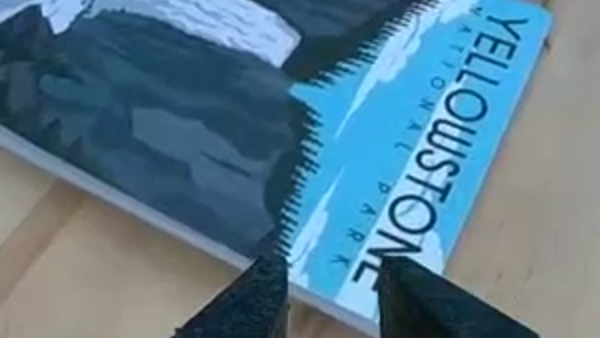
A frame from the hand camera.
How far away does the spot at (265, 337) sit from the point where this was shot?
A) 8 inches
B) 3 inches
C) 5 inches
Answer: B
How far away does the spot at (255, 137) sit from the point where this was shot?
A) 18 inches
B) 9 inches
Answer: B
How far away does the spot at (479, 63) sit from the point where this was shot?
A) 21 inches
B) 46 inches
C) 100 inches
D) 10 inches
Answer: D
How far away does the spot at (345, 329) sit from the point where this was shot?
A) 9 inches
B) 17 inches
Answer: A
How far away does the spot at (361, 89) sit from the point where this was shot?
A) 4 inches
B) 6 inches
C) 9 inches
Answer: C
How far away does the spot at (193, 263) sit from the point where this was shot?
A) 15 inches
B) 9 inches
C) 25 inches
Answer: B
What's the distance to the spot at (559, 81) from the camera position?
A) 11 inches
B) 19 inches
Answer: A
